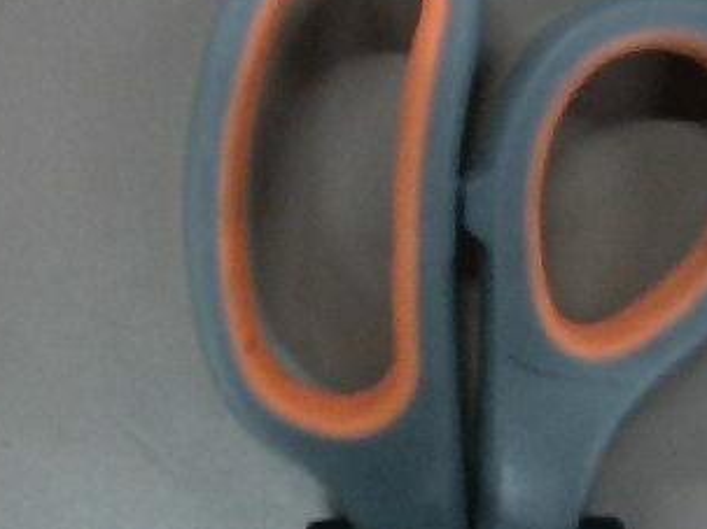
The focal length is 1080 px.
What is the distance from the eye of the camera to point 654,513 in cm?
15.8

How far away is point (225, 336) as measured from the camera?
14.3cm

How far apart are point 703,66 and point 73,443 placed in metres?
0.104

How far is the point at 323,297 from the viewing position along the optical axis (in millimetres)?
154

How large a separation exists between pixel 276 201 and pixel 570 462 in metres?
0.053

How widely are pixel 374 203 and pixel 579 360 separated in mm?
35

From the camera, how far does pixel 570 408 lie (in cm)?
14.2

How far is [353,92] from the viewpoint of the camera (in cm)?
14.8

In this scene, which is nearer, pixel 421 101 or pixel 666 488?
pixel 421 101

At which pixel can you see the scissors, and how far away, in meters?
[484, 334], 0.143 meters

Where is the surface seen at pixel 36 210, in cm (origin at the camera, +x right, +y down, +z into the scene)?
(-4.5, -0.8, 15.4)

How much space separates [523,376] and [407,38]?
0.048 meters

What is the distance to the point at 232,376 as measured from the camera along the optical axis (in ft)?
0.470

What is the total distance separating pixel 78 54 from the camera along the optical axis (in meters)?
0.150

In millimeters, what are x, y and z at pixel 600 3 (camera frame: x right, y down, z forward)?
(31, -33, 135)

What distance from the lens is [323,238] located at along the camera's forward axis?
0.153 meters
